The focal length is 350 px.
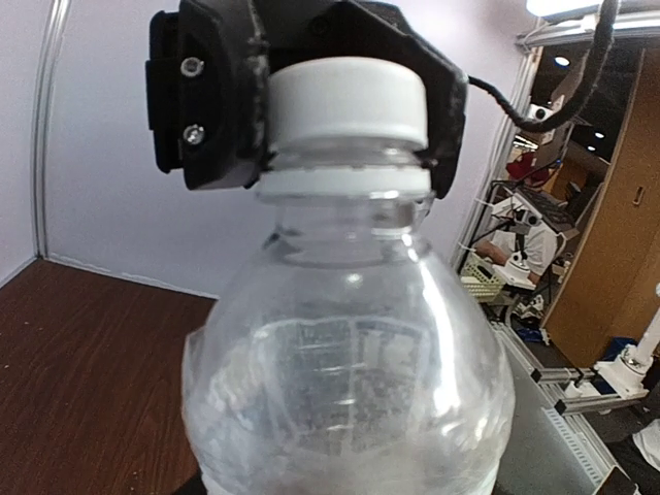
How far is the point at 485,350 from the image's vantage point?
0.222 feet

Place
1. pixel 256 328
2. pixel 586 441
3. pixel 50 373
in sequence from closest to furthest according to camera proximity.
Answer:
pixel 256 328
pixel 50 373
pixel 586 441

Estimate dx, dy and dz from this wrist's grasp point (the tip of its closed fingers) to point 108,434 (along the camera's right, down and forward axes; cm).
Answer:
(-30.1, 17.7, 25.0)

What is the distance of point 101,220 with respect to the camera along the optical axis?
0.660 m

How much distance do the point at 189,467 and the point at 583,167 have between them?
4021 millimetres

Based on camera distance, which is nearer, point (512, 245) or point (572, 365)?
point (512, 245)

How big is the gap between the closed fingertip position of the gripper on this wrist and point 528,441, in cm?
62.6

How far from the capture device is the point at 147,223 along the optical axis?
680 millimetres

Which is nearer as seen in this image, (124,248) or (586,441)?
(586,441)

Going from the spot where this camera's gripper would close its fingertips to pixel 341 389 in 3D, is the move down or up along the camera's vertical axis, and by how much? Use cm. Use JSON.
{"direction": "up", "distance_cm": 3.1}

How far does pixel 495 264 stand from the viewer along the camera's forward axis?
130.0 centimetres

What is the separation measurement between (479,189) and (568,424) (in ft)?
1.865

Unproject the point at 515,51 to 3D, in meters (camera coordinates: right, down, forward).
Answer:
(0.395, -0.464, 0.616)

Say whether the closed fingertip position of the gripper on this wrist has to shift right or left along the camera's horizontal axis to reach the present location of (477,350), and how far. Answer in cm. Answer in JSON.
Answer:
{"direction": "right", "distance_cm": 2.8}

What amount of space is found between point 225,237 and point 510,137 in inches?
26.48

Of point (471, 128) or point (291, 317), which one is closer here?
point (291, 317)

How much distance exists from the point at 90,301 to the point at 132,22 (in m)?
0.573

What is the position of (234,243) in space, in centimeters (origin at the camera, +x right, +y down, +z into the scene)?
(-22.5, -3.0, 72.6)

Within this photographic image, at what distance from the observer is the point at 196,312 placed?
0.648 metres

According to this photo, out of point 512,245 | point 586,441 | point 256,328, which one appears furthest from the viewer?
point 512,245

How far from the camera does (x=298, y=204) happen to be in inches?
2.51

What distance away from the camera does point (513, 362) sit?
2.531ft

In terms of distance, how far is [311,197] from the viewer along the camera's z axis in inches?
2.44

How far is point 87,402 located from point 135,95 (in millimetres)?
576

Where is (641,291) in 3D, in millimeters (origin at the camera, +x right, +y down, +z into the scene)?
(2240, 247, 1885)

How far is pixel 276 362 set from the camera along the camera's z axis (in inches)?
2.28

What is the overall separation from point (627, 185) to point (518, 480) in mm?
2706
